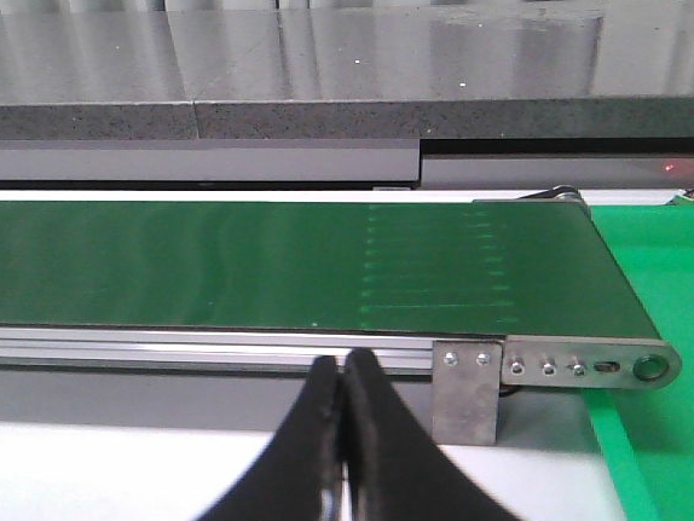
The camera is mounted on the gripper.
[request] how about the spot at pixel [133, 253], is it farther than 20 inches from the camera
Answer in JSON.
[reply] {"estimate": false}
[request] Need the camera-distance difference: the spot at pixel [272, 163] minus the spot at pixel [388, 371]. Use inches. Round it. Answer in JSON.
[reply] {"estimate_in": 11}
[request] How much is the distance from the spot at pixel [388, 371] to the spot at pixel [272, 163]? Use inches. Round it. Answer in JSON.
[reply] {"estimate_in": 14}
